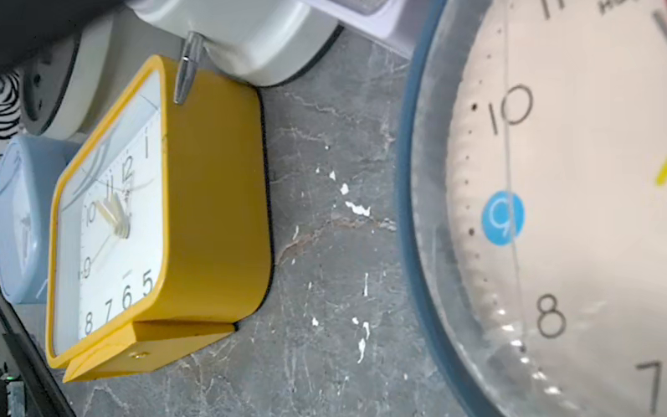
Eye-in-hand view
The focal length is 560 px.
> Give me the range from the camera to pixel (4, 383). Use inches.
Around 17.5 inches.
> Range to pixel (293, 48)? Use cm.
21.2 centimetres.
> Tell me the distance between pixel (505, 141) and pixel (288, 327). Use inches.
About 4.9 inches.
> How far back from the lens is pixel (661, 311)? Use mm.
It's 82 millimetres away.
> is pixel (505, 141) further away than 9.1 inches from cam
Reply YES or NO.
NO
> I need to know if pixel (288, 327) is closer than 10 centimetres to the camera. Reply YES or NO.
NO
